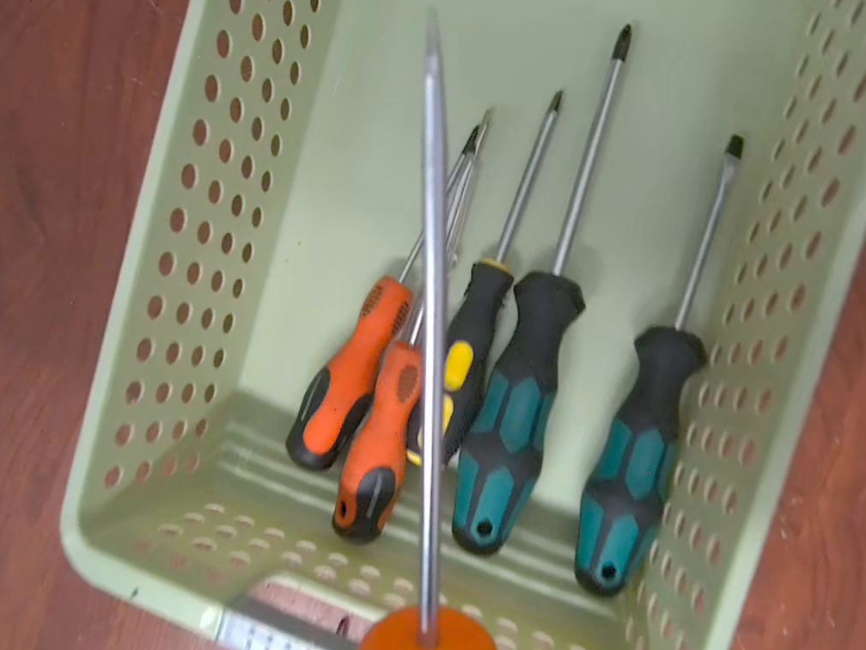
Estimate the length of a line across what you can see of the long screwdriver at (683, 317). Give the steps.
Real span ~ 17.8 cm
Edge pixels: (593, 591), (742, 142)
Span in pixels = sqrt((742 - 593)**2 + (591 - 142)**2) = 473 px
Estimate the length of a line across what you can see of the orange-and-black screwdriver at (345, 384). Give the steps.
Real span ~ 8.6 cm
Edge pixels: (299, 465), (406, 281)
Span in pixels = sqrt((406 - 299)**2 + (465 - 281)**2) = 213 px
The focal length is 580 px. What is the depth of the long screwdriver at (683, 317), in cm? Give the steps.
Depth = focal length * real span / span in pixels = 580 * 17.8 / 473 = 21.8 cm
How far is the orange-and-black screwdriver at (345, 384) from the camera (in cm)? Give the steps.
Depth = focal length * real span / span in pixels = 580 * 8.6 / 213 = 23.4 cm
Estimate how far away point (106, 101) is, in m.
0.288
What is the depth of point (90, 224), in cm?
28.9
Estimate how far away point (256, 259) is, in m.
0.262
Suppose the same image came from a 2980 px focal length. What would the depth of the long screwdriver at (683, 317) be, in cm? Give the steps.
Depth = focal length * real span / span in pixels = 2980 * 17.8 / 473 = 112.1 cm
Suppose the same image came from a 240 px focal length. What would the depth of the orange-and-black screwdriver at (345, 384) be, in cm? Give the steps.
Depth = focal length * real span / span in pixels = 240 * 8.6 / 213 = 9.7 cm
